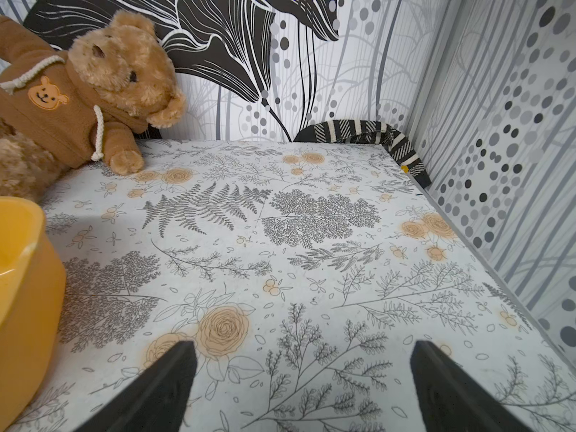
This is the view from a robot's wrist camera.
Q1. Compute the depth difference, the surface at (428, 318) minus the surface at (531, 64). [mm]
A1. -56

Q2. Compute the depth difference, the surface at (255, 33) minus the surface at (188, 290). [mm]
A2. 161

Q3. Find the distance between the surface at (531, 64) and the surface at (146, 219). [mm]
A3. 480

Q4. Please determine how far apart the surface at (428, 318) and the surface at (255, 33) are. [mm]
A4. 432

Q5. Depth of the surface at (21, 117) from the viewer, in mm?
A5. 309

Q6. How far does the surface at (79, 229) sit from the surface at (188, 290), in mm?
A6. 151

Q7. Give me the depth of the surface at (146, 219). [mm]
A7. 290

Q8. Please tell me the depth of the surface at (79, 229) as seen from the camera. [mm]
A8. 274

